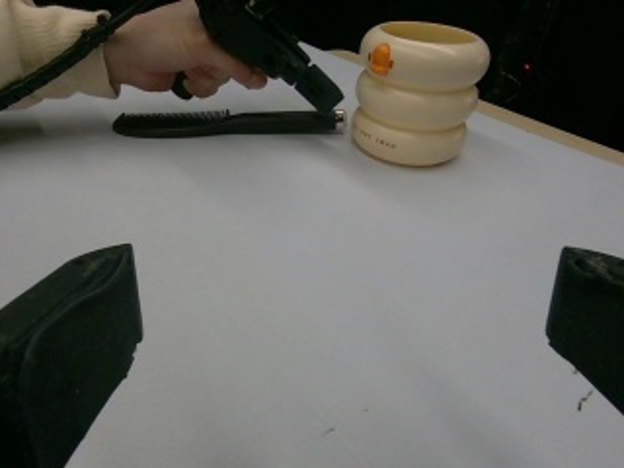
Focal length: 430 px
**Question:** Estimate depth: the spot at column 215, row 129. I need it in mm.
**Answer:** approximately 387 mm

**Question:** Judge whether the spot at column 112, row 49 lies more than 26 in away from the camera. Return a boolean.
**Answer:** false

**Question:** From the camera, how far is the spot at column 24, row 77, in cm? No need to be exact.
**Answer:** approximately 33 cm

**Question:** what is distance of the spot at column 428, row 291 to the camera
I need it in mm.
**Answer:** approximately 242 mm

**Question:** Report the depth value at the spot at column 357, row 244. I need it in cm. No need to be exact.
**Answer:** approximately 27 cm

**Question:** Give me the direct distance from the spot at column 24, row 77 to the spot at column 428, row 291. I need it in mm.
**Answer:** approximately 340 mm

